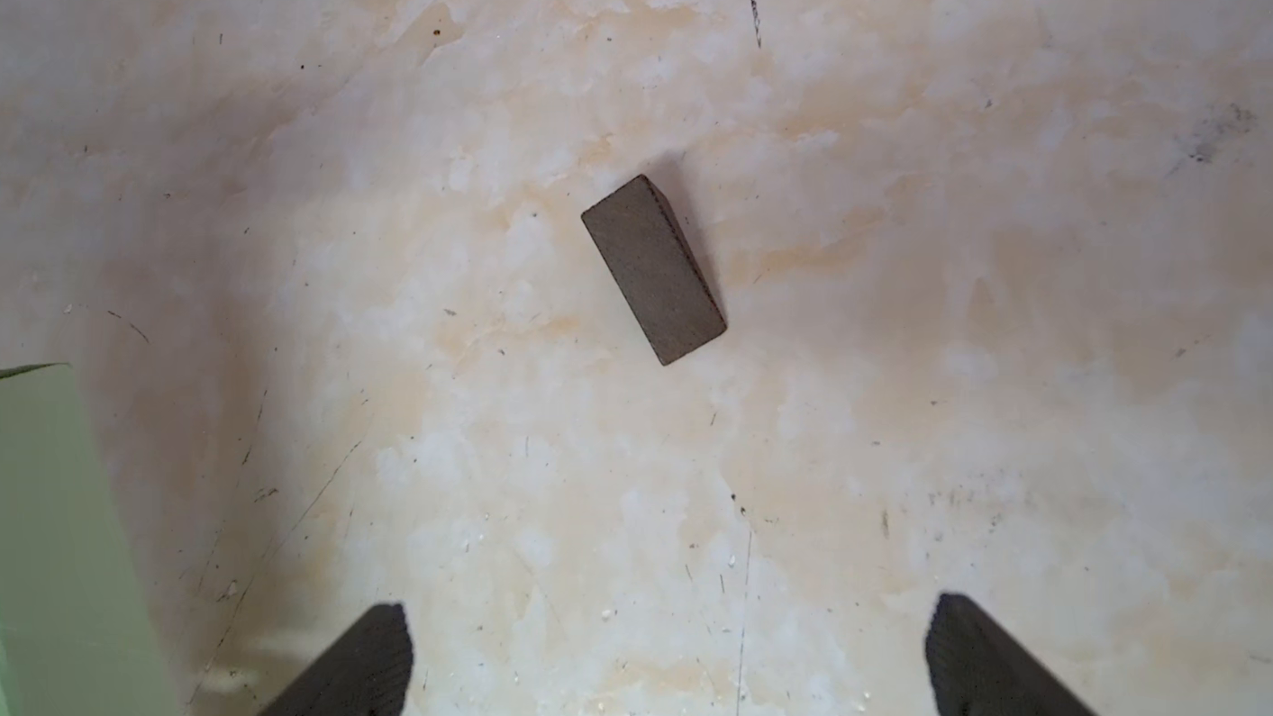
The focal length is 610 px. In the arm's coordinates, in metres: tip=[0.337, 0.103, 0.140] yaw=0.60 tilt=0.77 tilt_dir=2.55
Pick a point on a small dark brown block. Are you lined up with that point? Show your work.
Small dark brown block: pixel (652, 268)
Where the gripper would land, going straight down: (781, 538)
Offset right in the picture ≈ -0.042 m
Offset up in the picture ≈ 0.091 m
Picture right, in the arm's axes = (cos(yaw), sin(yaw)) = (cos(0.60), sin(0.60)) = (0.825, 0.565)
Picture up, in the arm's axes = (-sin(yaw), cos(yaw)) = (-0.565, 0.825)
Move = offset right · picture right + offset up · picture up = -0.042 · (0.825, 0.565) + 0.091 · (-0.565, 0.825) = (-0.086, 0.051) m
New position = tip + move = (0.337, 0.103) + (-0.086, 0.051) = (0.251, 0.154) m
Length of the move = √((-0.086)² + 0.051²) = 0.100 m
Lined up (within 0.02 m)? 0.100 ≥ 0.02, so no
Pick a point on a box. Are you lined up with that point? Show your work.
Box: pixel (22, 566)
Where the gripper would land, going straight down: (781, 538)
Offset right in the picture ≈ -0.238 m
Offset up in the picture ≈ -0.007 m
Picture right, in the arm's axes = (cos(yaw), sin(yaw)) = (cos(0.60), sin(0.60)) = (0.825, 0.565)
Picture up, in the arm's axes = (-sin(yaw), cos(yaw)) = (-0.565, 0.825)
Move = offset right · picture right + offset up · picture up = -0.238 · (0.825, 0.565) + (-0.007) · (-0.565, 0.825) = (-0.192, -0.140) m
New position = tip + move = (0.337, 0.103) + (-0.192, -0.140) = (0.145, -0.037) m
Length of the move = √((-0.192)² + (-0.140)²) = 0.238 m
Lined up (within 0.02 m)? 0.238 ≥ 0.02, so no
